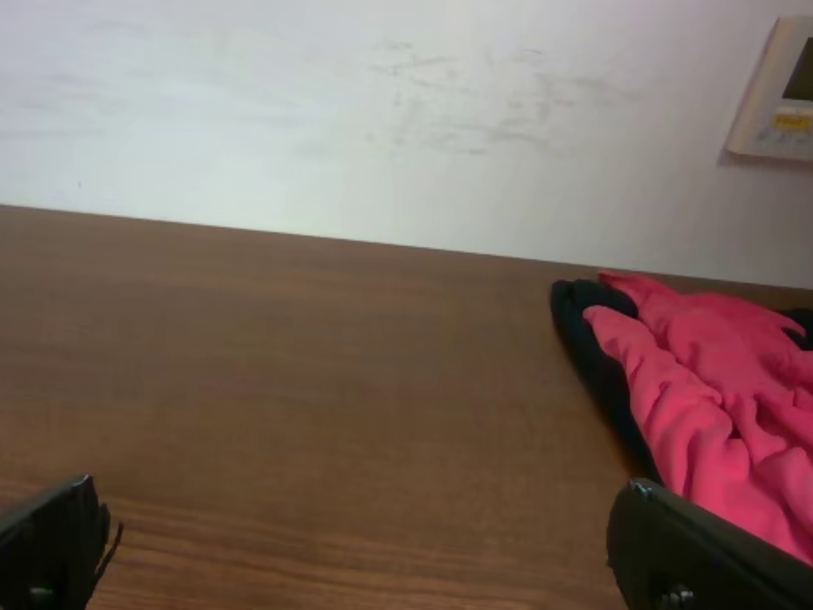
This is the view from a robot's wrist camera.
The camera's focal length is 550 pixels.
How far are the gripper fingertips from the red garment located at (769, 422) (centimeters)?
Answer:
36.8 centimeters
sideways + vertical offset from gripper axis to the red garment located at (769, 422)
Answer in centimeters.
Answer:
right 26.3 centimeters, down 14.2 centimeters
